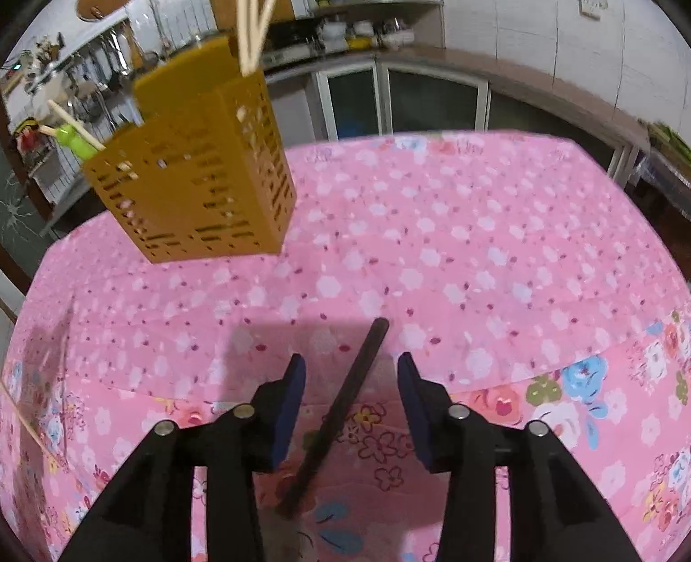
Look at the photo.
- In this picture, how far from the camera is the dark-handled spoon seen at (345,410)? Reply in plain English.
- It's about 13.3 centimeters away.
- Compute the depth of the surface at (187,320) in camera coordinates. Reply in plain English.
- Somewhere near 18.1 centimeters.
- How far away does the pink flowered tablecloth seen at (461,262) sit from the point where this was shot? Reply in plain English.
- It's about 18.0 centimeters away.
- In this picture, how far from the camera is the surface at (258,383)? Reply in plain English.
- Roughly 14.7 centimeters from the viewpoint.
- Give me the depth of the surface at (181,87). Reply in plain English.
- Roughly 15.8 centimeters from the viewpoint.
- Any idea how far the dark-handled spoon seen at (345,410) is from the pink flowered tablecloth seen at (461,262)? Reply in plain English.
- About 12.3 centimeters.
- What's the depth to the surface at (244,203)? Reply in plain English.
- Approximately 17.3 centimeters.
